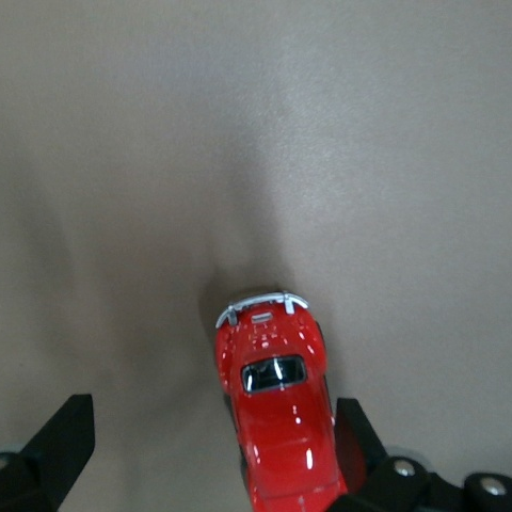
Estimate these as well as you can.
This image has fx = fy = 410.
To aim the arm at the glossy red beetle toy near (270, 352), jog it twenty millimetres to the right and twenty-six millimetres up.
